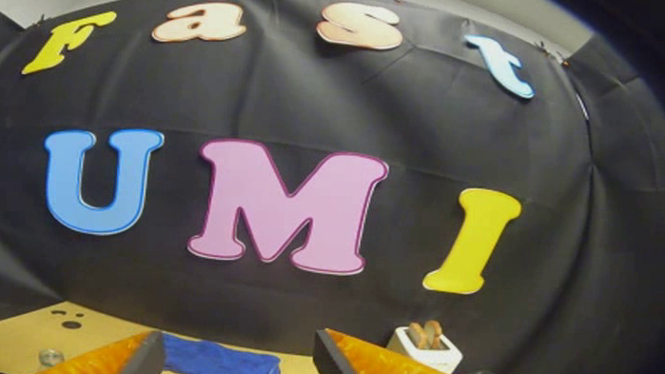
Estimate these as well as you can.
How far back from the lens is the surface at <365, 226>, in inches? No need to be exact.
27
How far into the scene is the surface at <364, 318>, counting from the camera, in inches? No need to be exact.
27
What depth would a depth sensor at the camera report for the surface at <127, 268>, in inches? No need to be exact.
24
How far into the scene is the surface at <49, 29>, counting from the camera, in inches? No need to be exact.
27
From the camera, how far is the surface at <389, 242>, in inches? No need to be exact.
28
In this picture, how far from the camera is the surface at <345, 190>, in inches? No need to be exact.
28
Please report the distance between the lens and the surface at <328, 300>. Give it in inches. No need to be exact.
27
